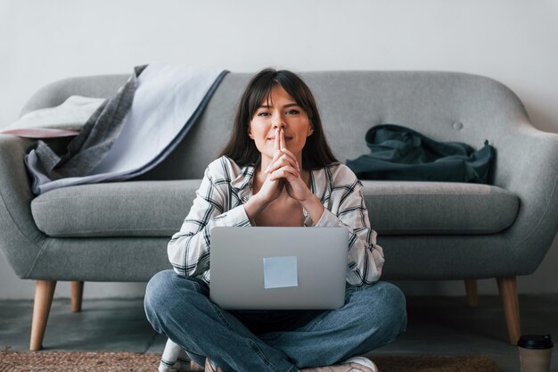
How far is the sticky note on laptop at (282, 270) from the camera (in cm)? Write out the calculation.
Endpoints: (263, 272), (297, 272)
Real span ≈ 7.2 cm
Apparent span = 297 − 263 = 34 px
Focal length ≈ 730 px
Distance from the camera = focal length × real span / apparent span = 730 × 7.2 / 34 = 154.6 cm
